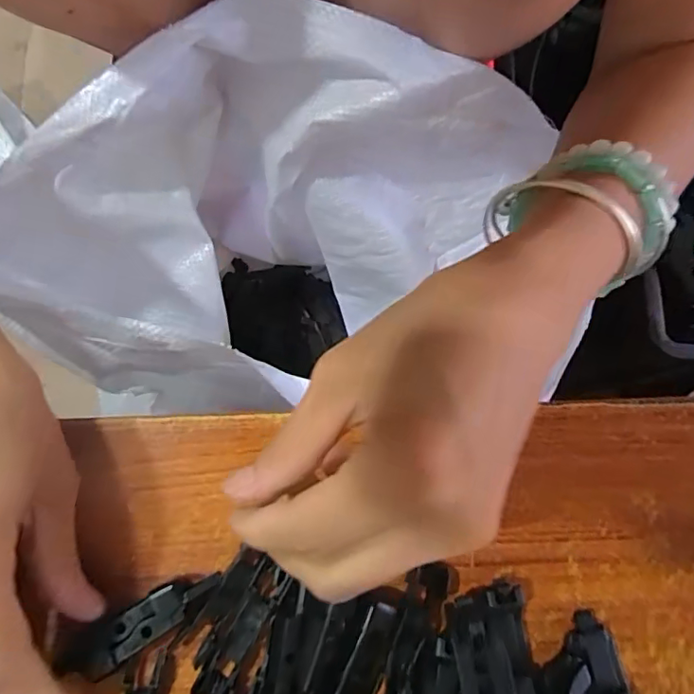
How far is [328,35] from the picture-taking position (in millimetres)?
248

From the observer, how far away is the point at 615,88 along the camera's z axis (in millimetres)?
255

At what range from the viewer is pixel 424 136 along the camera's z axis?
29.8 centimetres

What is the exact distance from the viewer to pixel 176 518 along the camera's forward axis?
213mm

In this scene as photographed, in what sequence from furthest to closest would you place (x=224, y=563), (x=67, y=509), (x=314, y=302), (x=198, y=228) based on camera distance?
(x=314, y=302)
(x=198, y=228)
(x=224, y=563)
(x=67, y=509)

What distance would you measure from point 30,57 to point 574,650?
1148 mm

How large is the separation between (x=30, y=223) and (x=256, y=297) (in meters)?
0.206

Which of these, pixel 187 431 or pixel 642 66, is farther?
pixel 642 66

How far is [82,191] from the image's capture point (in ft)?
0.965

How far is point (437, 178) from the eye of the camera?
1.102 ft

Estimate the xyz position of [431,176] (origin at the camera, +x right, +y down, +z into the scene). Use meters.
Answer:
(0.051, -0.105, 0.333)

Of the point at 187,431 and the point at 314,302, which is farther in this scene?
the point at 314,302

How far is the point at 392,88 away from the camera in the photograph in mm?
260

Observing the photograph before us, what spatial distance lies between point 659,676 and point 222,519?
0.183m

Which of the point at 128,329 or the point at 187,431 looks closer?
the point at 187,431

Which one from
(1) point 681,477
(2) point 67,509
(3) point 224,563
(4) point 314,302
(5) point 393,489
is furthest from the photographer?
(4) point 314,302

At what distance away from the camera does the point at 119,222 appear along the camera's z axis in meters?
0.316

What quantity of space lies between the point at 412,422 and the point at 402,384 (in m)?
0.011

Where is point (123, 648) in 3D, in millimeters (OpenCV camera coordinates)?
(-82, 110, 190)

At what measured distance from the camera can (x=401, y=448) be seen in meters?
0.134

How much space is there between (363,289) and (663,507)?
0.792 ft

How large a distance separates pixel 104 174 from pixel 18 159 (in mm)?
47

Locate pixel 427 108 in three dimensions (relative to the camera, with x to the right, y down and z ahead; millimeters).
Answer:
(41, -124, 281)
